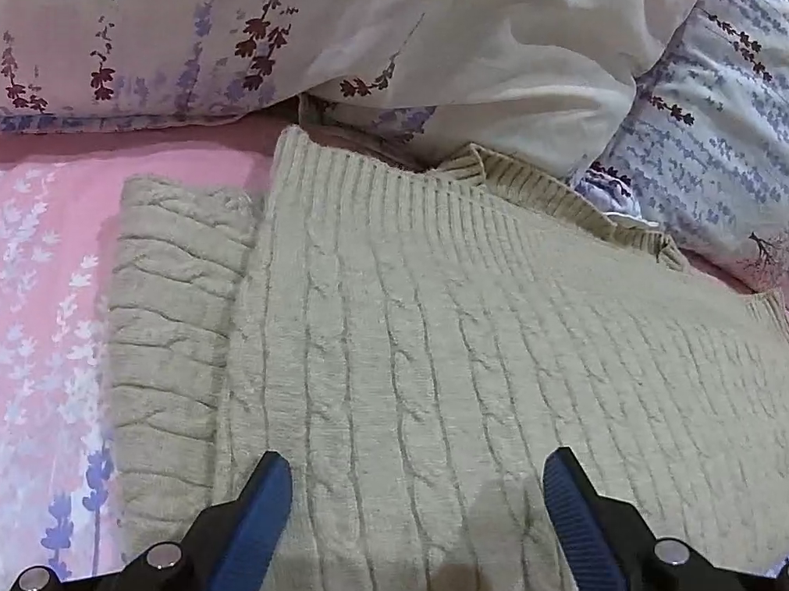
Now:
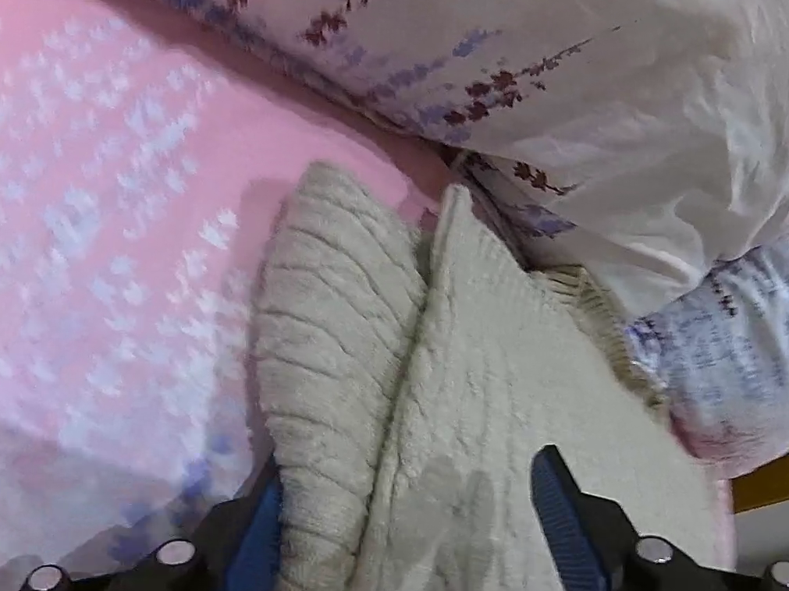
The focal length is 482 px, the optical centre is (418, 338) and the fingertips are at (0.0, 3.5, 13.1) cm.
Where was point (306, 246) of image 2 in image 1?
[123, 249]
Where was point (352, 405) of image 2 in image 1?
[178, 365]
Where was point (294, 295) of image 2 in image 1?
[120, 290]
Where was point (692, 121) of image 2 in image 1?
out of view
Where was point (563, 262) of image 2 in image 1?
[451, 148]
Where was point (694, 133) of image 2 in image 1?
out of view
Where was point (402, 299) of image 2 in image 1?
[231, 249]
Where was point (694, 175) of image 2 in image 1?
out of view
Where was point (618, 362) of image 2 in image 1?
[587, 220]
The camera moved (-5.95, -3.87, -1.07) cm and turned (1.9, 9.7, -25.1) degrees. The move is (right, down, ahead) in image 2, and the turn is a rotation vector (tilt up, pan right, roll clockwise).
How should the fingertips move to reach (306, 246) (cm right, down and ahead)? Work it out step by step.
In image 1: (123, 249)
Lens distortion: too large to triangulate
Depth ~ 12.1 cm
Right of the camera = (x - centre x) * depth / focal length = (306 - 418) * 12.1 / 482 = -2.8 cm
Down from the camera = (y - centre y) * depth / focal length = (246 - 338) * 12.1 / 482 = -2.3 cm
From the fingertips = (right, down, depth) - fingertips = (-2.8, -2.3, 12.1) - (0.0, 3.5, 13.1) = (-2.8, -5.8, -1.0) cm
If I closed now, would that point be between the fingertips? no
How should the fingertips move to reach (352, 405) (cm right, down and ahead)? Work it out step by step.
In image 1: (178, 365)
Lens distortion: significant, but it mostly cancels in the depth
Without the rotation = (178, 365) rotated by (-1.9, -9.7, 25.1) degrees = (78, 250)
Shift in x = 78 - 352 = -274 px
Pixels from centre = 78 - 418 = -340 px
Depth = (focal length * move right - pixels from centre * move ahead) / shift = (482 * (-5.95) - (-340) * (-1.07)) / (-274) = (-2867.9 - 363.8) / (-274) = -3231.7 / (-274) = 11.8 cm
Right of the camera = (x - centre x) * depth / focal length = (352 - 418) * 11.8 / 482 = -1.6 cm
Down from the camera = (y - centre y) * depth / focal length = (405 - 338) * 11.8 / 482 = 1.6 cm
From the fingertips = (right, down, depth) - fingertips = (-1.6, 1.6, 11.8) - (0.0, 3.5, 13.1) = (-1.6, -1.9, -1.3) cm
If I closed now, would that point be between the fingertips? no
